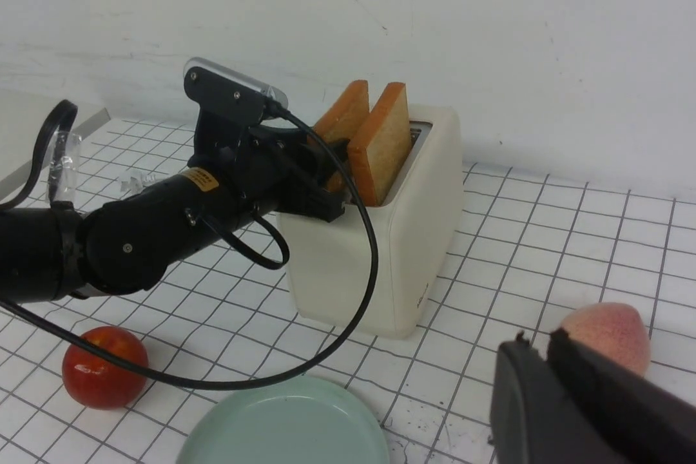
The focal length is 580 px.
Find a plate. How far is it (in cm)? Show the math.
Position in the image: (292, 423)
Edge pixels: (201, 419), (376, 419)
Size in the image = 376 - 201 = 175 px
Physical size: about 16.5 cm
Distance from the camera = focal length * physical size / size in the image = 580 * 16.5 / 175 = 54.7 cm
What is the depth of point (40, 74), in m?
1.227
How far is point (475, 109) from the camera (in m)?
0.759
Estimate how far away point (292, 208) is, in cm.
49.3
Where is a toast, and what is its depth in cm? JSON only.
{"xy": [381, 142], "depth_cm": 51.3}
